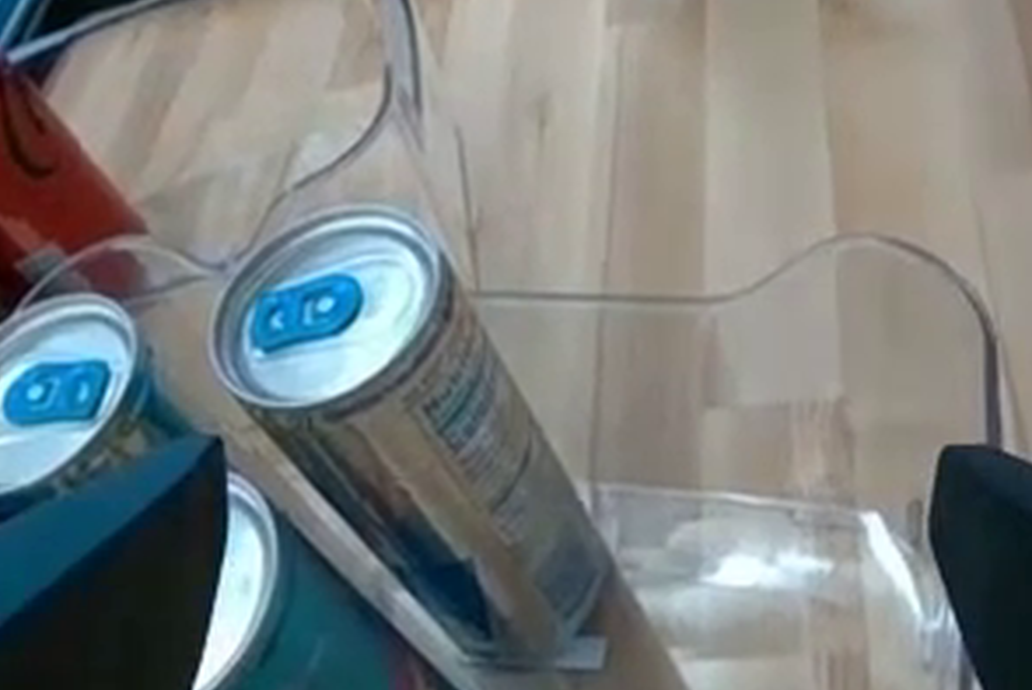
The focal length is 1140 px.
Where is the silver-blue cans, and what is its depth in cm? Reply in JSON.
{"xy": [369, 380], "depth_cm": 22.1}
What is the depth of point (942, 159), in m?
0.382
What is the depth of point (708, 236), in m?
0.396
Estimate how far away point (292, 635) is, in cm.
20.0
